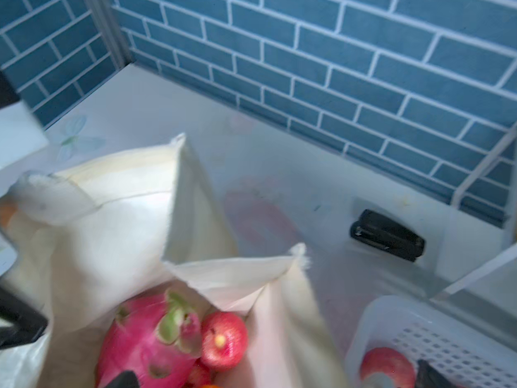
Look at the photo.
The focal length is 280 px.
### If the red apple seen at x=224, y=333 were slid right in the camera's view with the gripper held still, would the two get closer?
yes

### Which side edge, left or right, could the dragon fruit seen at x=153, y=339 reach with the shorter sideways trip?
left

